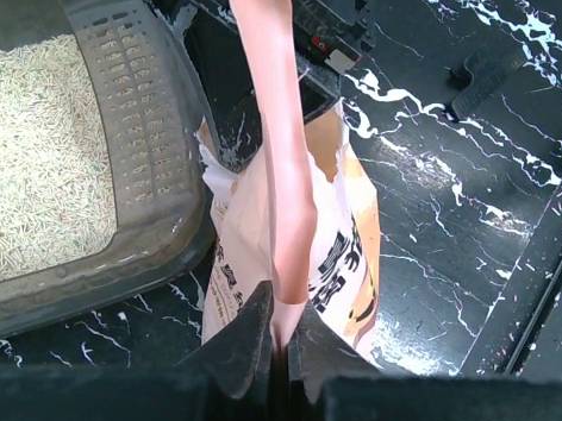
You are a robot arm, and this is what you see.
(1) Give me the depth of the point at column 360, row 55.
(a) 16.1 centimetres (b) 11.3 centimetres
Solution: a
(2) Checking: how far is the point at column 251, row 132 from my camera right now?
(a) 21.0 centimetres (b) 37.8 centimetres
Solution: a
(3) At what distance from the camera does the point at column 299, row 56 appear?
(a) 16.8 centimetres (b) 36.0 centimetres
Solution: a
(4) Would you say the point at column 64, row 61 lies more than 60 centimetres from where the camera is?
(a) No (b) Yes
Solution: a
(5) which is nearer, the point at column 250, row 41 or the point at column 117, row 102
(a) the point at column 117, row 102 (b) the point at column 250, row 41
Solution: b
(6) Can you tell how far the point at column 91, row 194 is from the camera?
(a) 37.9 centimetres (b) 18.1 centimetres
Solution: a
